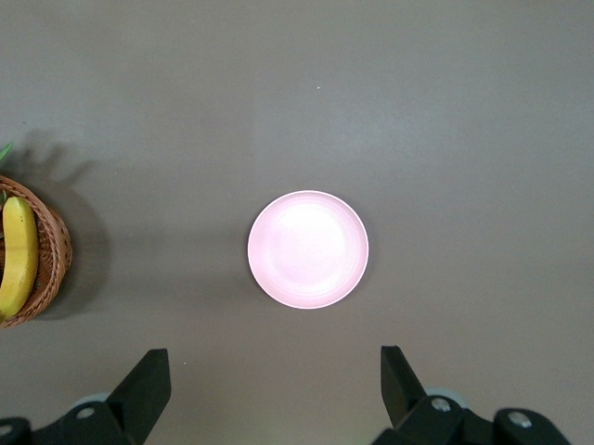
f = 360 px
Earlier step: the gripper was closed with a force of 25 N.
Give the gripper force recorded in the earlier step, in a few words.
25 N
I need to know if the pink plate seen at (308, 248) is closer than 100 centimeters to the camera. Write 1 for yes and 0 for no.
1
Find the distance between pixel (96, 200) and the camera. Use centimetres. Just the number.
59.9
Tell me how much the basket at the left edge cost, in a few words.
Can't tell from the photo.
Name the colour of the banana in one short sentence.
The banana is yellow.
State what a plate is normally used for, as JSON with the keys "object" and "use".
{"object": "plate", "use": "serving or holding food"}
